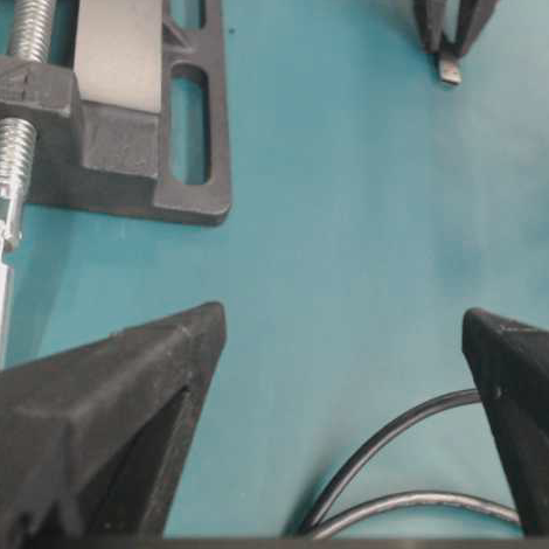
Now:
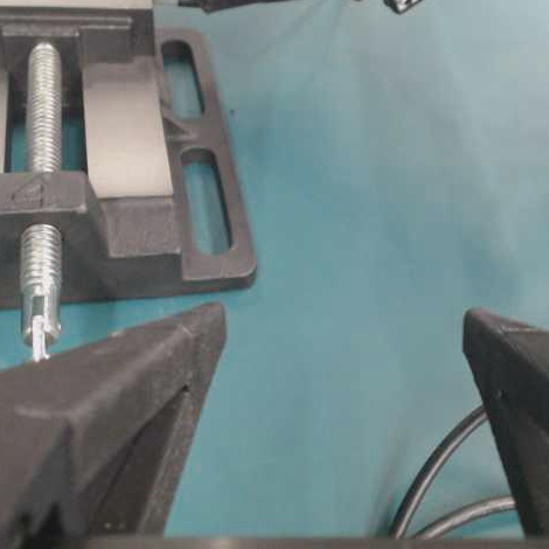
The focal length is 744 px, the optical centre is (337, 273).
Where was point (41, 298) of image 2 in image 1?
[6, 202]
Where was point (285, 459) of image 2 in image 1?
[223, 414]
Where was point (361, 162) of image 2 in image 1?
[354, 119]
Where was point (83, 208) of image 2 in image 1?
[67, 112]
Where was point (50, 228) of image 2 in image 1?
[27, 125]
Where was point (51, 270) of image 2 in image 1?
[21, 172]
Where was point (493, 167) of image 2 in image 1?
[481, 154]
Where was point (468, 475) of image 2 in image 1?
[398, 463]
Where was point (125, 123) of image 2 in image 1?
[122, 21]
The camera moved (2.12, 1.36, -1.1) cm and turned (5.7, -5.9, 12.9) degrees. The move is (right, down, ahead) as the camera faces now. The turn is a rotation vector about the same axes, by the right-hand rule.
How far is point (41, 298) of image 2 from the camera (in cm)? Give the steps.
In image 1: (6, 202)
Lens distortion: small
Without the rotation = (6, 202) rotated by (-5.7, 5.9, -12.9) degrees = (94, 341)
Shift in x = 94 - 41 = 53 px
Pixels from centre = 94 - 337 = -243 px
Depth = (focal length · move right - pixels from centre · move ahead) / shift = (744 · 2.12 - (-243) · (-1.1)) / 53 = (1577.28 - 267.3) / 53 = 1309.98 / 53 = 24.7 cm
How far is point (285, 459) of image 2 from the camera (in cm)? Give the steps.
In image 1: (223, 414)
Lens distortion: small
Without the rotation = (223, 414) rotated by (-5.7, 5.9, -12.9) degrees = (341, 504)
Shift in x = 341 - 285 = 56 px
Pixels from centre = 341 - 337 = 4 px
Depth = (focal length · move right - pixels from centre · move ahead) / shift = (744 · 2.12 - 4 · (-1.1)) / 56 = (1577.28 - (-4.4)) / 56 = 1581.68 / 56 = 28.2 cm
